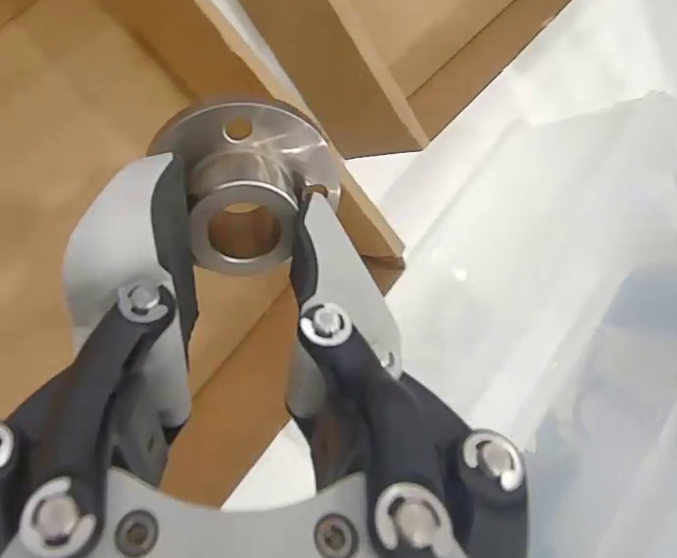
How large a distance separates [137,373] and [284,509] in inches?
1.35

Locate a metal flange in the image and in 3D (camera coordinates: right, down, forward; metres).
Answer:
[243,146], at (-0.024, -0.034, 0.117)

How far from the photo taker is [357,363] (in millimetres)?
89

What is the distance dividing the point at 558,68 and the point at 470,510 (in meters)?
0.43

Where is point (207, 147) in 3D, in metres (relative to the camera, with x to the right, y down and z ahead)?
(-0.033, -0.034, 0.115)

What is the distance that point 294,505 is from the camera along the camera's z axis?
0.218 ft

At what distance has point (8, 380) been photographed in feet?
0.66

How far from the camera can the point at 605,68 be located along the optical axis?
450 mm

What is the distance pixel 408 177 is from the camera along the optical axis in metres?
0.33

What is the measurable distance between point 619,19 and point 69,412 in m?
0.56

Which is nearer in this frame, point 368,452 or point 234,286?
point 368,452

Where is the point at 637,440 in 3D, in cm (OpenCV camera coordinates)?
(20.1, 10.9, 37.4)

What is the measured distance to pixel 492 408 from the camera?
1.333 ft

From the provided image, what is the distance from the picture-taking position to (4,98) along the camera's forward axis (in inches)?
7.12

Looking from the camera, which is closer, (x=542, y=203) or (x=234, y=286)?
(x=234, y=286)

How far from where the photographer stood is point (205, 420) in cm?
24.6

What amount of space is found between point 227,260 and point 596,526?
335 mm

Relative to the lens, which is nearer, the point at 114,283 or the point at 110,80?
the point at 114,283
